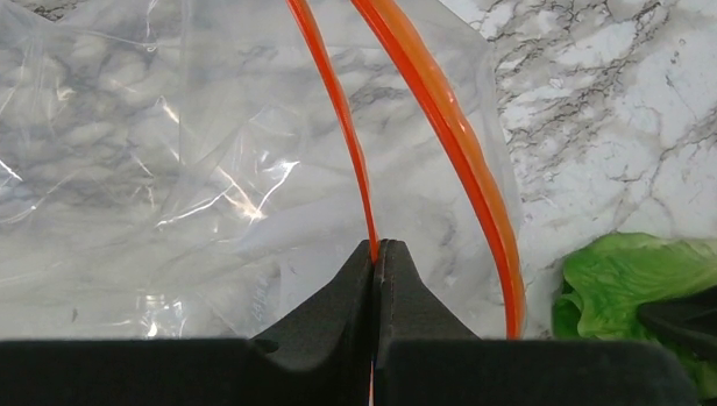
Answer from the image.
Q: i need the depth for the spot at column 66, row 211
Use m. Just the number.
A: 0.291
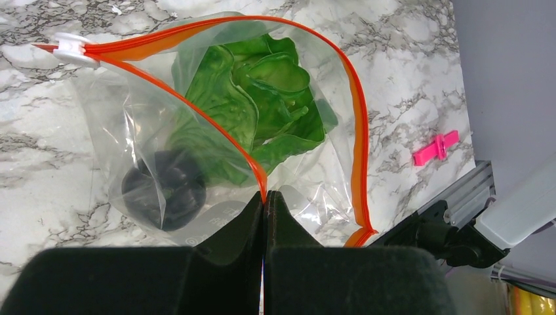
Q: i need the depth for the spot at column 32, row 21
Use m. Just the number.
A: 0.245
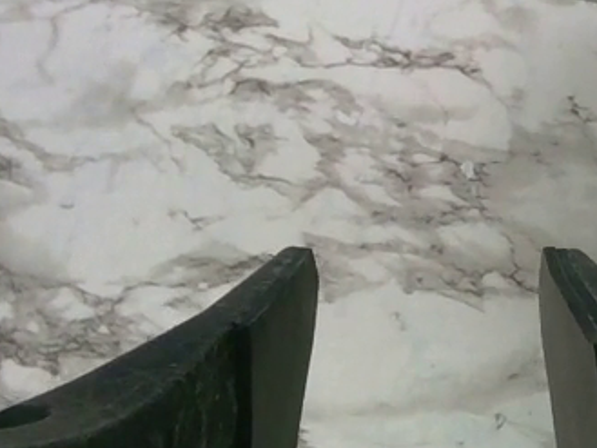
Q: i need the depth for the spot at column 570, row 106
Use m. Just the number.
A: 0.481
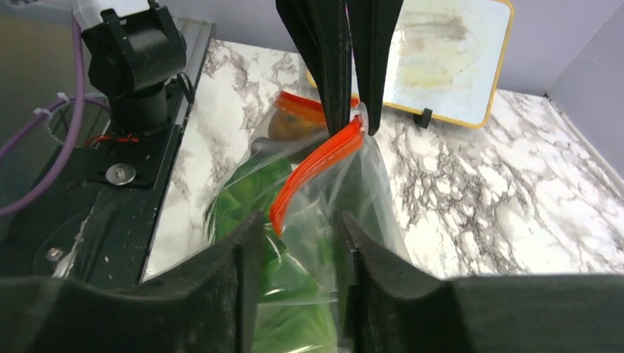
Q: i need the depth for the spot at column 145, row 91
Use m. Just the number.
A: 0.382
